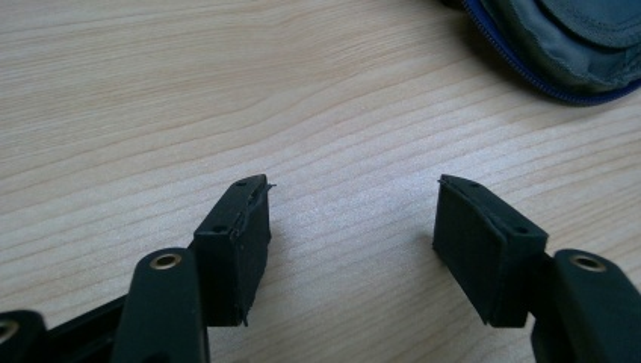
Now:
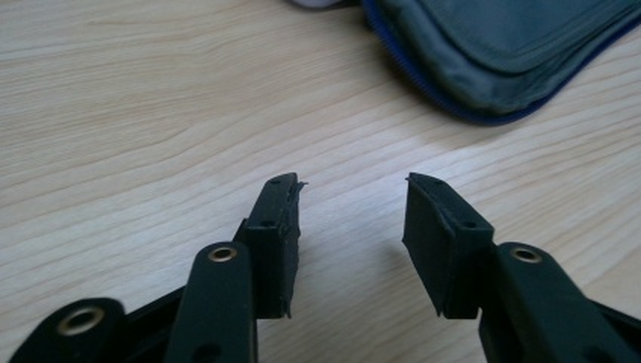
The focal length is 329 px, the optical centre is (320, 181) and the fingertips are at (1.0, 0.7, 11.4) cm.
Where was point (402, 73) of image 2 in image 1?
[490, 47]
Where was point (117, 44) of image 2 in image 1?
[191, 15]
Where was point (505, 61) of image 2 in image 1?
[606, 35]
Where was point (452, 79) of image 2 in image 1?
[547, 53]
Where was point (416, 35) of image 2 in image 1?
[509, 6]
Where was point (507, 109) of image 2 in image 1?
[606, 87]
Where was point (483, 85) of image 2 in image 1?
[580, 61]
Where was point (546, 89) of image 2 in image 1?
out of view
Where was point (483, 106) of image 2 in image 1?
[580, 83]
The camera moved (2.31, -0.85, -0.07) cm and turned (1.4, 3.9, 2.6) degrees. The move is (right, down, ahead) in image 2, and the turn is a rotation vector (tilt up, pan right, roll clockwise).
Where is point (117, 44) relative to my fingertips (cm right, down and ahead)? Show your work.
Match in image 1: (191, 15)
Lens distortion: small
Without the rotation = (191, 15) rotated by (-1.4, -3.9, -2.6) degrees = (159, 27)
Parallax in x = 159 - 117 = 42 px
Pixels from centre = 159 - 320 = -161 px
Depth = (focal length · move right - pixels from centre · move ahead) / parallax = (329 · 2.31 - (-161) · (-0.07)) / 42 = (759.99 - 11.27) / 42 = 748.72 / 42 = 17.8 cm
Right of the camera = (x - centre x) · depth / focal length = (117 - 320) · 17.8 / 329 = -11.0 cm
Down from the camera = (y - centre y) · depth / focal length = (44 - 181) · 17.8 / 329 = -7.4 cm
From the fingertips = (right, down, depth) - fingertips = (-11.0, -7.4, 17.8) - (1.0, 0.7, 11.4) = (-12.0, -8.1, 6.4) cm
If I closed now, would that point be between the fingertips? no
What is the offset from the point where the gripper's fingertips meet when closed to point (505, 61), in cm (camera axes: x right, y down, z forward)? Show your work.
Match in image 1: (606, 35)
Lens distortion: small
Without the rotation = (606, 35) rotated by (-1.4, -3.9, -2.6) degrees = (560, 40)
Parallax in x = 560 - 505 = 55 px
Pixels from centre = 560 - 320 = 240 px
Depth = (focal length · move right - pixels from centre · move ahead) / parallax = (329 · 2.31 - 240 · (-0.07)) / 55 = (759.99 - (-16.8)) / 55 = 776.79 / 55 = 14.1 cm
Right of the camera = (x - centre x) · depth / focal length = (505 - 320) · 14.1 / 329 = 7.9 cm
Down from the camera = (y - centre y) · depth / focal length = (61 - 181) · 14.1 / 329 = -5.1 cm
From the fingertips = (right, down, depth) - fingertips = (7.9, -5.1, 14.1) - (1.0, 0.7, 11.4) = (6.9, -5.8, 2.7) cm
If I closed now, would that point be between the fingertips? no
